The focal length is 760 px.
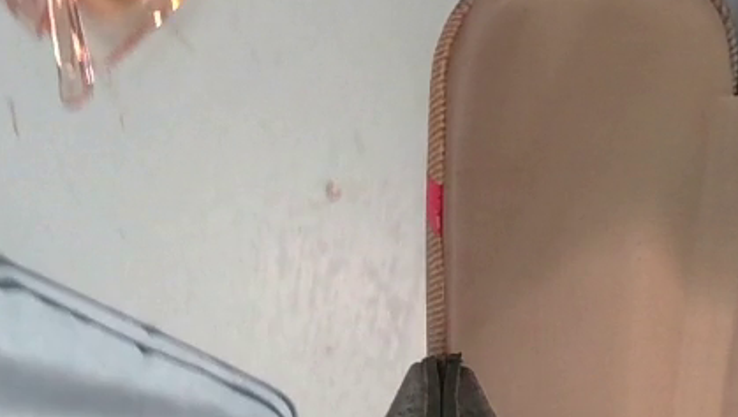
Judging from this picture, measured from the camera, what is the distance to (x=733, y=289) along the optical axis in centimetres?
15.0

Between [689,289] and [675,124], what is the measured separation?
0.04m

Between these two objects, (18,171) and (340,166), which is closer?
(340,166)

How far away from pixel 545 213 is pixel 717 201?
0.04 m

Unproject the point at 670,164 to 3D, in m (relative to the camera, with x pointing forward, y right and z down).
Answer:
(0.147, 0.060, -0.009)

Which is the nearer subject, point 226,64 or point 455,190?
point 455,190

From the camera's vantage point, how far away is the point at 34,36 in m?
0.22

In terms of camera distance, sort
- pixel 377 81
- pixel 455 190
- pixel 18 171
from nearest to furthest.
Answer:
1. pixel 455 190
2. pixel 377 81
3. pixel 18 171

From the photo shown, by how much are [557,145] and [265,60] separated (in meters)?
0.08

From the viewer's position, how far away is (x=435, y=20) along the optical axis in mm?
171

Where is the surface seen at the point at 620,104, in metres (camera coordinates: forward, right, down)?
(0.144, 0.048, -0.020)

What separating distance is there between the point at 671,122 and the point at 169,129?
0.429 ft

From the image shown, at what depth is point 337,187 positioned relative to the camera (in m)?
0.20

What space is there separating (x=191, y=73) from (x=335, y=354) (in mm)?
84

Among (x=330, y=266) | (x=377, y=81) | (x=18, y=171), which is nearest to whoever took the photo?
(x=377, y=81)

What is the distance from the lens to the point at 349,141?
190mm

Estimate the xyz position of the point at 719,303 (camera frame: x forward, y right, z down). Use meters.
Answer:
(0.151, 0.074, 0.020)

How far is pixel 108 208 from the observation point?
0.23 meters

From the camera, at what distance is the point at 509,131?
0.474 feet

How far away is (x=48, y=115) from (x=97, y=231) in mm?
35

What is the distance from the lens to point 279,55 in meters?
0.19

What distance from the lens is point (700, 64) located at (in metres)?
0.14

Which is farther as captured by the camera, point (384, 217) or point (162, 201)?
point (162, 201)
